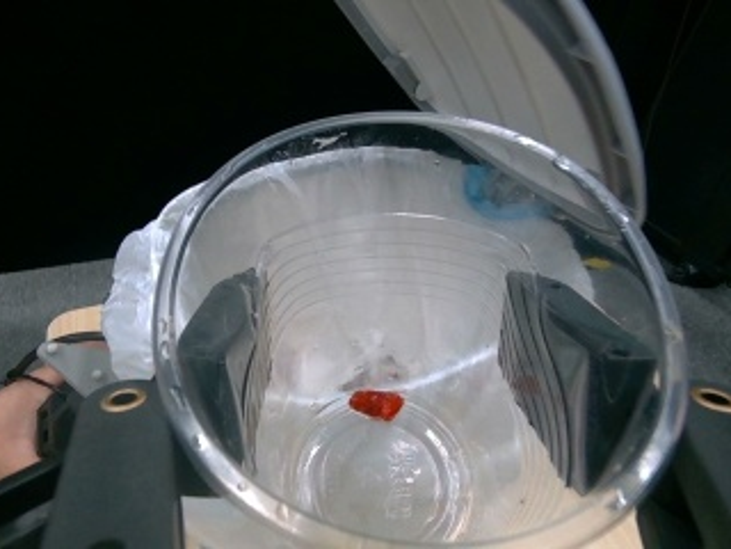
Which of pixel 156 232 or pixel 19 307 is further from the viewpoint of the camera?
pixel 19 307

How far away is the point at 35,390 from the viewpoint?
317 mm

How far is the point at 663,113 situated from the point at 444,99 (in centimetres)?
152.1

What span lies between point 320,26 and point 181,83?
1.015 feet

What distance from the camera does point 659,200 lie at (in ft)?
5.44

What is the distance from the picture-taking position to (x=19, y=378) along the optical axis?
325 millimetres

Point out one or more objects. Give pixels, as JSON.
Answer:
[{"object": "cup", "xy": [407, 344]}]

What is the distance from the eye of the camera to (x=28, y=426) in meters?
0.31

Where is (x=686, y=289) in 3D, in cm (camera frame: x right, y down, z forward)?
(106.0, 4.9, 168.6)

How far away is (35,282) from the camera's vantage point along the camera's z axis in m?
1.45

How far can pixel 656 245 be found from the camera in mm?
1729

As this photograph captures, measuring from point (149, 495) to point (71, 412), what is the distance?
0.30 m

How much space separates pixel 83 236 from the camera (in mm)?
1244

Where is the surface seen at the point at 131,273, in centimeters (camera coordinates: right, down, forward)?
(-11.9, -0.1, 24.6)

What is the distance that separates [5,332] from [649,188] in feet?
6.52

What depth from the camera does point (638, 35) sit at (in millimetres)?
1398

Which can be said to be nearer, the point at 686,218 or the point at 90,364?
the point at 90,364

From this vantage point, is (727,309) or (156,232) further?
(727,309)
